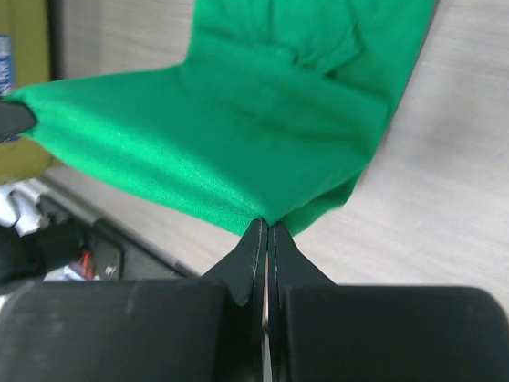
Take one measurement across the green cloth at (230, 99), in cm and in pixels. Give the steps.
Actual size ≈ 26.2 cm
Edges: (8, 99), (399, 99)
Size in pixels = 399 − 8 = 391 px
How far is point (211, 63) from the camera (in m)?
0.324
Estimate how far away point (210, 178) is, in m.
0.165
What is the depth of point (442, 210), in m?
0.261
